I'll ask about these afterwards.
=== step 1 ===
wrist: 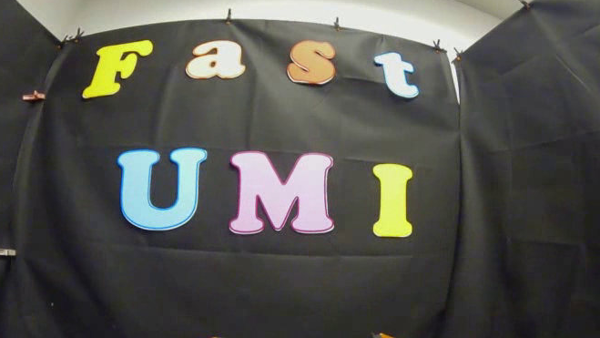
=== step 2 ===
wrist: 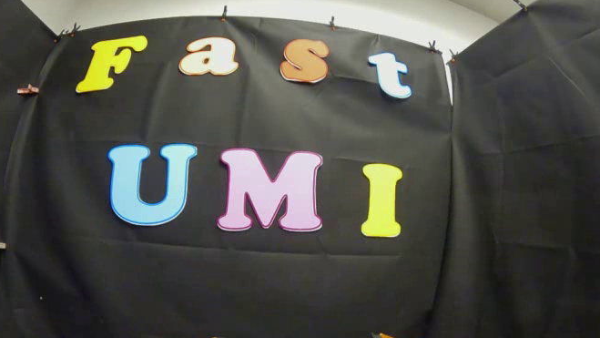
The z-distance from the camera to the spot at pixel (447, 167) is 119.2 cm.
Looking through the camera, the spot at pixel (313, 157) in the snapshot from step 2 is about 108.2 cm away.
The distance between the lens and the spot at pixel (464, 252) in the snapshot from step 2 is 100.3 cm.
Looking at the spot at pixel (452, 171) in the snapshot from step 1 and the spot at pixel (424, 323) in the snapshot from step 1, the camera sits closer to the spot at pixel (424, 323) in the snapshot from step 1.
